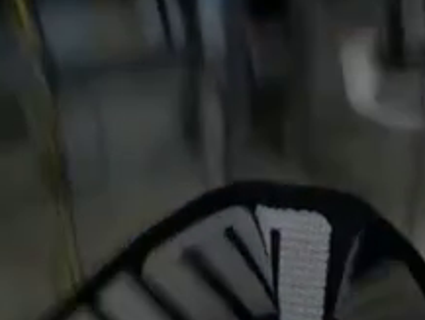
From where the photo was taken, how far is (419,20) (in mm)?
1518

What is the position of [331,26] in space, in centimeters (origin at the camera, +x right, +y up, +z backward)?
(44.5, 48.9, -240.3)

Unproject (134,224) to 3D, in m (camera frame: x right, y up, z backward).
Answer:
(-0.263, -0.221, -2.144)

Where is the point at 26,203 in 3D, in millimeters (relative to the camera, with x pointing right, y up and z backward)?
(-672, -160, -2318)

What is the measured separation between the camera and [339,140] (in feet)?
8.31

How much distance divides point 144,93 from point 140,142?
1.547ft

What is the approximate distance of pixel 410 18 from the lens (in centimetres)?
152.3

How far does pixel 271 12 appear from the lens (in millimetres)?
2410

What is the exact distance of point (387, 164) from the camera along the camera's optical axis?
2350 mm

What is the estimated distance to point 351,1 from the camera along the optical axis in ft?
7.71

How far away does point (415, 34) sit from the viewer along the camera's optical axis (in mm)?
1529

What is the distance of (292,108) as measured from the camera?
2.57 meters

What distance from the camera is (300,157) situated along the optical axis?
2.44m
